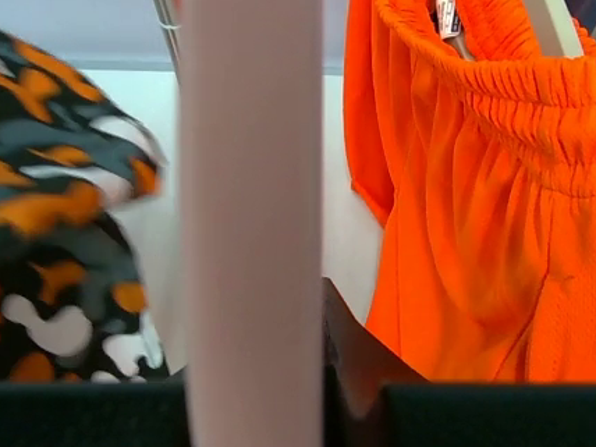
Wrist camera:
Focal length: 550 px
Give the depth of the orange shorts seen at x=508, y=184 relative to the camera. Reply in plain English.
The orange shorts seen at x=508, y=184 has a depth from the camera of 22.7 cm.
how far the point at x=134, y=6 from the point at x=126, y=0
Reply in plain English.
Straight-line distance, the point at x=134, y=6 to the point at x=126, y=0: 1.2 cm.
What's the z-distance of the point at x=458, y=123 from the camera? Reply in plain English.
Relative to the camera, the point at x=458, y=123 sits at a depth of 28.2 cm.
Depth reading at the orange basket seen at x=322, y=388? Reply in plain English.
This photo doesn't show any orange basket.
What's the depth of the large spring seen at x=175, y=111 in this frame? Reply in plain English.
I don't see the large spring anywhere in the frame.
